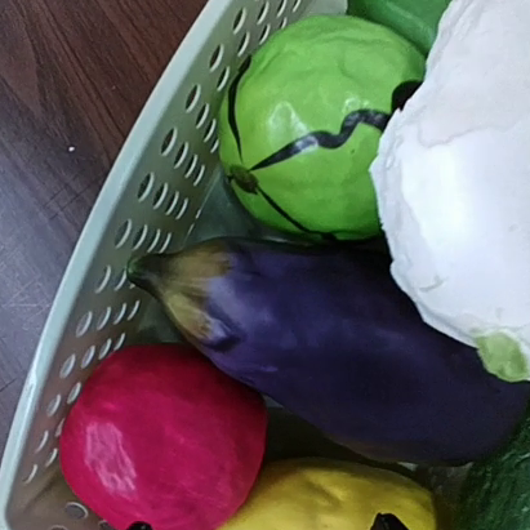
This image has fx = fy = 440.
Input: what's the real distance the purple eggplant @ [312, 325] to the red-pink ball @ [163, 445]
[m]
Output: 0.057 meters
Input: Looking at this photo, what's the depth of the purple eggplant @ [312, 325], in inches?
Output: 4.7 inches
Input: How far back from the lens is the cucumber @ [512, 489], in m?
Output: 0.134 meters
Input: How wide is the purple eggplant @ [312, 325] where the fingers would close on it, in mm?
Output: 55 millimeters
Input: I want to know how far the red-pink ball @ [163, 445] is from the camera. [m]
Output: 0.125 meters
